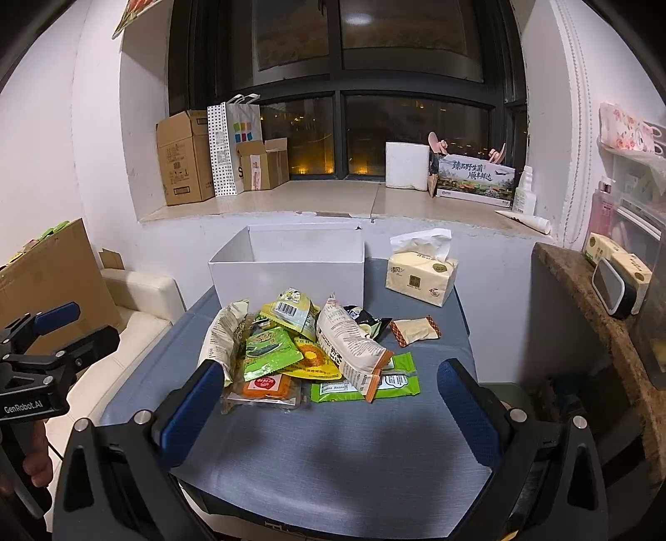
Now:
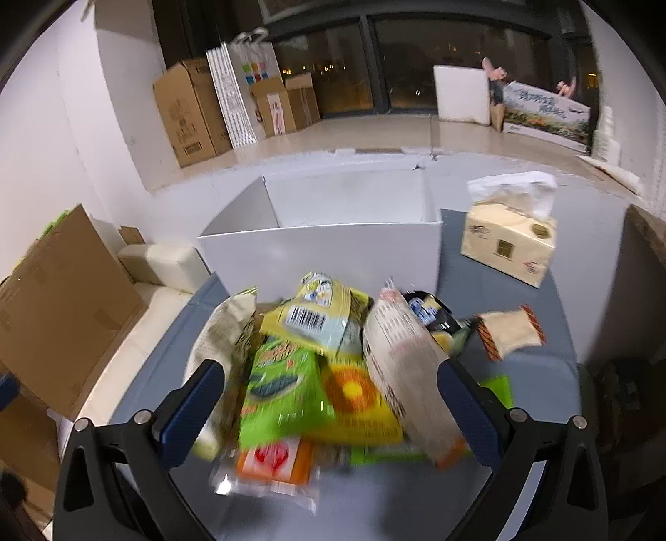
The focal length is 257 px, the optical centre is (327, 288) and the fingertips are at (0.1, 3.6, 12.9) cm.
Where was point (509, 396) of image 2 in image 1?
[412, 364]
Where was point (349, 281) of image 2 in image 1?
[309, 295]
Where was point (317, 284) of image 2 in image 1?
[291, 292]
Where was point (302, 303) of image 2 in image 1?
[283, 301]
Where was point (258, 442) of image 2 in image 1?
[256, 377]
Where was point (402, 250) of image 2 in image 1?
[340, 278]
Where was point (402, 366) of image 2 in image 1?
[338, 333]
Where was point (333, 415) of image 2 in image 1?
[300, 365]
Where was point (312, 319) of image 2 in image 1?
[289, 309]
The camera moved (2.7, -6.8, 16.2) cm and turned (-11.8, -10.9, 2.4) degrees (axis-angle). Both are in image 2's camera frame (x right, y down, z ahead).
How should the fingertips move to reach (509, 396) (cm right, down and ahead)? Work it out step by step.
In image 1: (412, 364)
Lens distortion: too large to triangulate
Depth by eye ≈ 17.8 cm
Right of the camera ≈ 16.9 cm
Down from the camera ≈ 10.1 cm
Offset = (right, down, depth) − fingertips = (16.9, 10.1, 17.8) − (0.1, 3.6, 12.9) = (16.8, 6.5, 4.9) cm
Between the fingers? no
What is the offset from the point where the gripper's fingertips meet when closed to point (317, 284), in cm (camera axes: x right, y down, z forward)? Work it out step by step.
In image 1: (291, 292)
Lens distortion: small
With the camera's turn undone = (291, 292) rotated by (11.8, 10.9, -2.4) degrees = (339, 239)
Disparity in y = 239 − 284 = -45 px
Pixels from centre = 239 − 288 = -49 px
Depth = (focal length × move down − pixels from centre × move ahead) ÷ disparity = (257 × (-6.8) − (-49) × 16.2) ÷ (-45) = (-1747.6 − (-793.8)) ÷ (-45) = -953.8 ÷ (-45) = 21.2 cm
Right of the camera = (x − centre x) × depth ÷ focal length = (317 − 327) × 21.2 ÷ 257 = -0.8 cm
Down from the camera = (y − centre y) × depth ÷ focal length = (284 − 288) × 21.2 ÷ 257 = -0.3 cm
Offset = (right, down, depth) − fingertips = (-0.8, -0.3, 21.2) − (0.1, 3.6, 12.9) = (-0.9, -3.9, 8.3) cm
Between the fingers? no
